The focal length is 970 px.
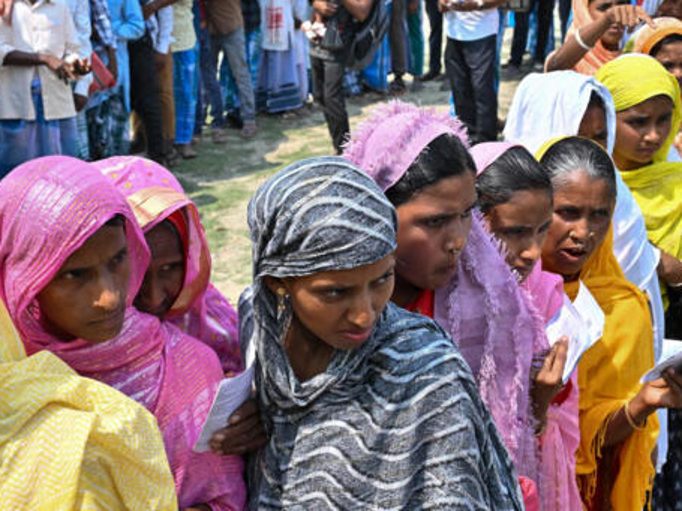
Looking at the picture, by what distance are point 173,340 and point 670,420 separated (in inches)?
69.6

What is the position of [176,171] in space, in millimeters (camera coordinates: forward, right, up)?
(8282, -1399, 716)

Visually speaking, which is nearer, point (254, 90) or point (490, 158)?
point (490, 158)

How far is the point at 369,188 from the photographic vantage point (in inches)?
65.9

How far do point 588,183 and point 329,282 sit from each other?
107 cm

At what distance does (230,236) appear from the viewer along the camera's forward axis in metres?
6.71

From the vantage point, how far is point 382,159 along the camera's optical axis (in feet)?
6.60

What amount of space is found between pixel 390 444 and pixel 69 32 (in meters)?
5.10

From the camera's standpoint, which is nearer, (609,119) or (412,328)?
(412,328)

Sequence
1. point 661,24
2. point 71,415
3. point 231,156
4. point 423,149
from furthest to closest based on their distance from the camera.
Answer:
point 231,156 > point 661,24 > point 423,149 > point 71,415

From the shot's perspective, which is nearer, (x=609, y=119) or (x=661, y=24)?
(x=609, y=119)

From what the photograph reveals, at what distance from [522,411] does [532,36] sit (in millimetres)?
12124

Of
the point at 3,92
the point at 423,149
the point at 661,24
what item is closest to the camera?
the point at 423,149

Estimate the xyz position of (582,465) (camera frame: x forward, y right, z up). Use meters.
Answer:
(2.61, 0.65, -0.56)

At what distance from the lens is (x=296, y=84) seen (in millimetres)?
9968

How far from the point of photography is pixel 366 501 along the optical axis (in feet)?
5.55

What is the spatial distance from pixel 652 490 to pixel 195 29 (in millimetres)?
6897

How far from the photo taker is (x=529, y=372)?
7.13 feet

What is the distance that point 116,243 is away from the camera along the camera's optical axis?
1889mm

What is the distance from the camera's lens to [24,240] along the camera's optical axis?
1865mm

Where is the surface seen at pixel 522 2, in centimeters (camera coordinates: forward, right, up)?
(1101, 209, 291)

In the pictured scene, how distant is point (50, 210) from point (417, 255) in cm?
74

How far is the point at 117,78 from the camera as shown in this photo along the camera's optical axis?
7.32 meters
